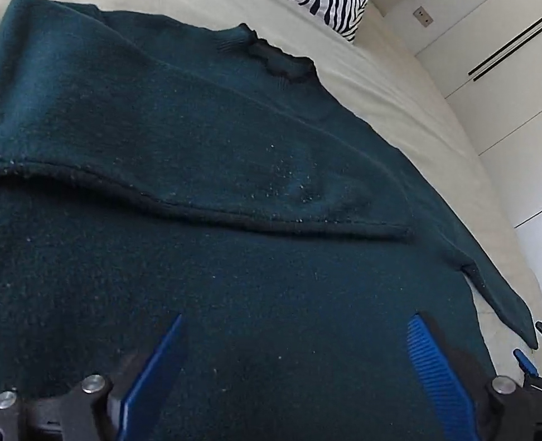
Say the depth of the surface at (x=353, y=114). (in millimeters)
Depth: 413 millimeters.
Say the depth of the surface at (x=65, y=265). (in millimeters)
Depth: 121 millimeters.
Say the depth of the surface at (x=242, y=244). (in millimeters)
Depth: 192 millimeters.
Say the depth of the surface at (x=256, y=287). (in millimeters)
Depth: 182 millimeters.
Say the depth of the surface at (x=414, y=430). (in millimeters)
Depth: 195 millimeters.
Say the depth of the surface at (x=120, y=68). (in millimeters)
Depth: 194 millimeters.
